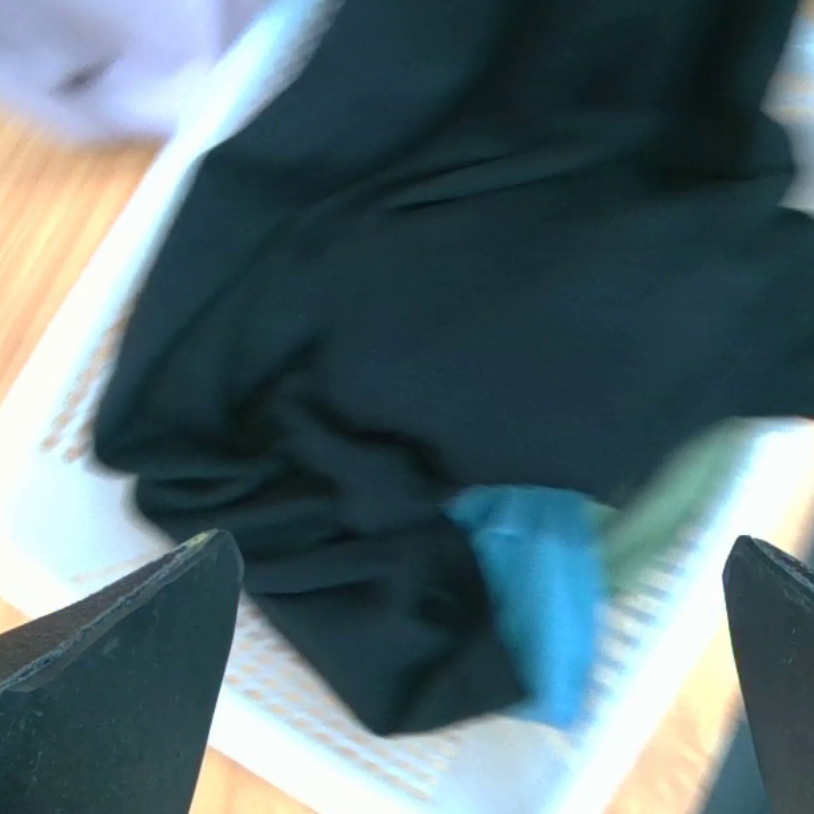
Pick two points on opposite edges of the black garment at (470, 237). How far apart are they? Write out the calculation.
Actual size ≈ 18.9 cm
Edge pixels: (300, 75), (683, 439)
Apparent size = sqrt((683 - 300)^2 + (439 - 75)^2) = 528 px
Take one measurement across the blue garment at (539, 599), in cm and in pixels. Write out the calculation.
Actual size ≈ 4.3 cm
Edge pixels: (495, 615), (604, 578)
Apparent size = sqrt((604 - 495)^2 + (615 - 578)^2) = 115 px
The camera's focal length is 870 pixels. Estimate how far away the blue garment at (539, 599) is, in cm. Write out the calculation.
Depth = focal length * actual size / apparent size = 870 * 4.3 / 115 = 32.5 cm
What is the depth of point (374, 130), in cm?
31.0
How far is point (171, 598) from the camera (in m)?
0.117
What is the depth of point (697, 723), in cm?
39.9
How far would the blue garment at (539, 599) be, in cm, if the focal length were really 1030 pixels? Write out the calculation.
Depth = focal length * actual size / apparent size = 1030 * 4.3 / 115 = 38.5 cm
